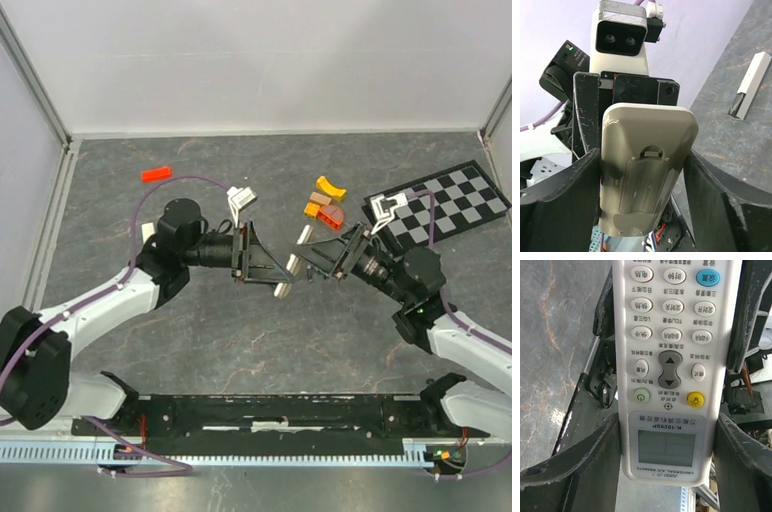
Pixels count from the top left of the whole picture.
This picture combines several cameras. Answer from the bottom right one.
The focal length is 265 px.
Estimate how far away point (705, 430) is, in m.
0.124
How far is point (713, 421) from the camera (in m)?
0.123
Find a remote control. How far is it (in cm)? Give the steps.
Pixel: (671, 358)
Edges: (617, 360), (725, 360)
Apparent span = 725 − 617 = 108 px
Physical span ≈ 4.7 cm
Depth = focal length × physical span / apparent span = 265 × 4.7 / 108 = 11.5 cm
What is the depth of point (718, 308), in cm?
10.4
